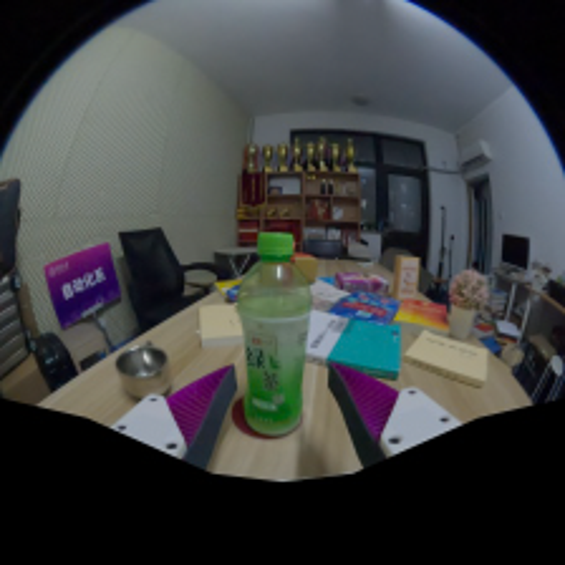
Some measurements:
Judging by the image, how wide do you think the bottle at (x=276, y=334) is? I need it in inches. Approx. 1.9 in
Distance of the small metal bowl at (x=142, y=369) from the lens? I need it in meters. Approx. 0.247 m
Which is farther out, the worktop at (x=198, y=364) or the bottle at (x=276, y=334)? The worktop
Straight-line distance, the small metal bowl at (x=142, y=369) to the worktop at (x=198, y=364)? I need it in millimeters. Approx. 100 mm
